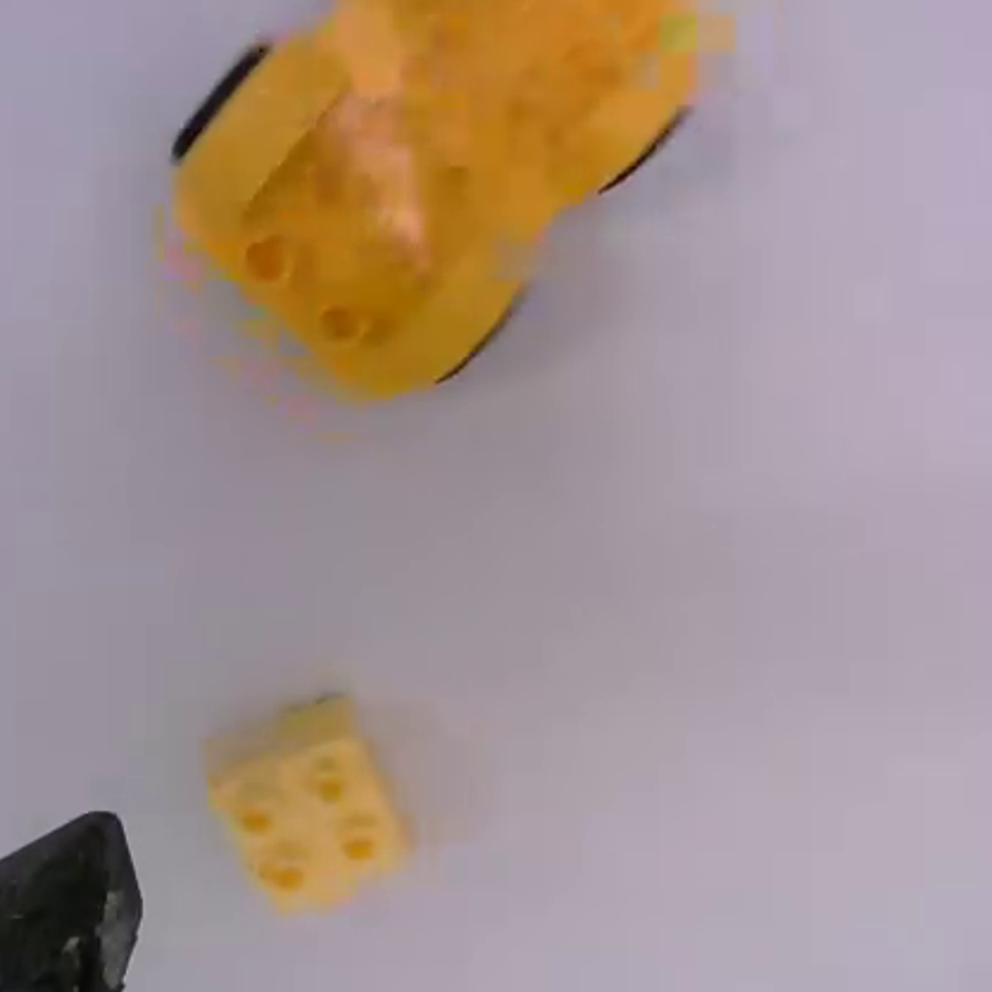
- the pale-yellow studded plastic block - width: 0.03 m
